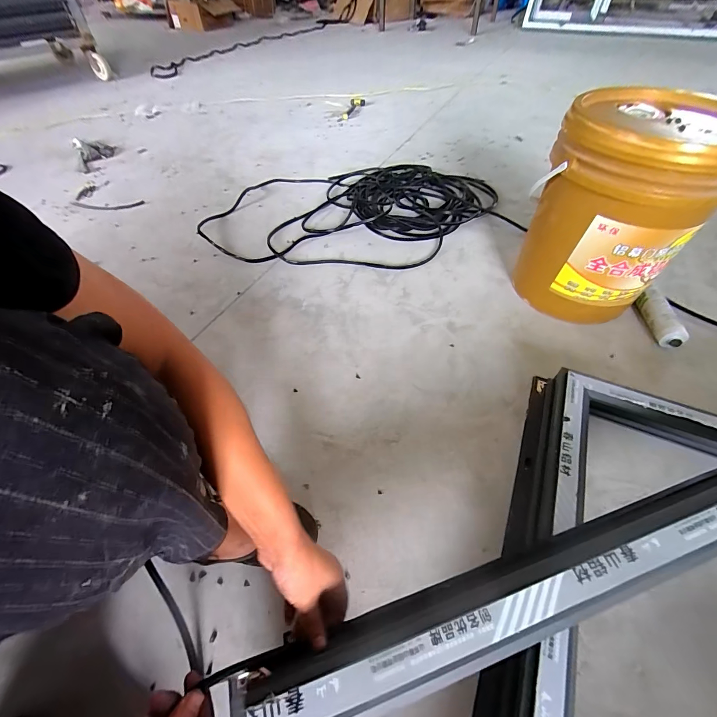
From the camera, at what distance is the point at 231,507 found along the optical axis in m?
0.338

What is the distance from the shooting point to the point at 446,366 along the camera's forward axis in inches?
27.17

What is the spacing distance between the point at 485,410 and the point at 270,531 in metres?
0.448

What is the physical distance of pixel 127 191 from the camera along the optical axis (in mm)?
1230

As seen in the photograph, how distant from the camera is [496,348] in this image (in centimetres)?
71.8

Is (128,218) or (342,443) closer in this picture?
(342,443)

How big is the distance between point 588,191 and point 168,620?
91.9cm

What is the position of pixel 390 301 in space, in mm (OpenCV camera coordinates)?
(79, -141, 826)

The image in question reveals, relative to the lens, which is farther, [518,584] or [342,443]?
[342,443]

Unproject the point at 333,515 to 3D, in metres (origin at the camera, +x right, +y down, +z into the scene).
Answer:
(-0.038, 0.243, 0.520)

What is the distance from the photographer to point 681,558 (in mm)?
339

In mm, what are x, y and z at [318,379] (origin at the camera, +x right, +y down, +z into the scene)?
(-81, 43, 683)

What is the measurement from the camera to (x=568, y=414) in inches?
20.78

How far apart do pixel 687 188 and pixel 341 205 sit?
0.842 meters

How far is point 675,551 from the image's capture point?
34.2 cm

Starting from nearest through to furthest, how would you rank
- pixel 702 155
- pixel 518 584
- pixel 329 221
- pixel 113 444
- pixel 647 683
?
pixel 113 444
pixel 518 584
pixel 647 683
pixel 702 155
pixel 329 221

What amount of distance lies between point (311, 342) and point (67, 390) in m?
0.621

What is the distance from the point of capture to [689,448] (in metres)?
0.550

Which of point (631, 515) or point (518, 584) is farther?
point (631, 515)

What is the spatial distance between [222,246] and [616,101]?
0.940 meters

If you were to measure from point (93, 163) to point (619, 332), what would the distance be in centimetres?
188.1

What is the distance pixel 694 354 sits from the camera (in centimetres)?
70.1

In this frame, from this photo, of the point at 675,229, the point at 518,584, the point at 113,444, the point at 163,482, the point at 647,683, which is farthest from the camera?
the point at 675,229
